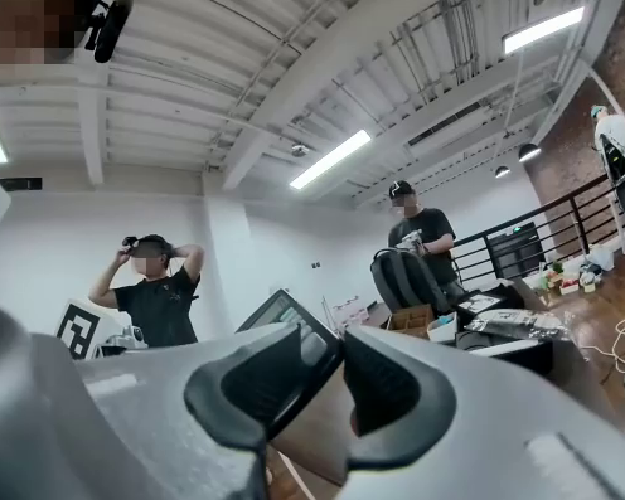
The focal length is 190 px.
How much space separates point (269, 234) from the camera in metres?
3.018

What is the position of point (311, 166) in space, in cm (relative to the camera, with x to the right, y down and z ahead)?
(-1.2, -98.3, 212.2)

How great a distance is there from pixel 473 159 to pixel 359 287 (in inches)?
188.17

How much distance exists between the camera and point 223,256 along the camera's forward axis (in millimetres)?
2228

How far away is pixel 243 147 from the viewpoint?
190.2 centimetres

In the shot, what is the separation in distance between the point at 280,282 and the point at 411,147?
3112 millimetres

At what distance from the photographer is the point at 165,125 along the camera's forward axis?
1466 millimetres

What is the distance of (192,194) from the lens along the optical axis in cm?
226.1

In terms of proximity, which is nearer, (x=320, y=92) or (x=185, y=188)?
(x=320, y=92)

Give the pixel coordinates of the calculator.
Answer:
(285, 316)

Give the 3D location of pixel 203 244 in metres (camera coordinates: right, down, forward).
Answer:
(-1.407, -0.048, 2.285)

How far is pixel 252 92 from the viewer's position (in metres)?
1.483

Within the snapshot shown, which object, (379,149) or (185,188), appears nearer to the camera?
(185,188)

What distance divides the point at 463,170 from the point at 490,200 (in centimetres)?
119.9

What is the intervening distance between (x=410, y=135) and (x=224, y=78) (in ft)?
8.371

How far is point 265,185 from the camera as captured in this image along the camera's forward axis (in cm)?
316.1

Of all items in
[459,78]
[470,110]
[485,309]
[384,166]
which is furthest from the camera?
[384,166]

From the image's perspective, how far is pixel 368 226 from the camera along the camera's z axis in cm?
523.4
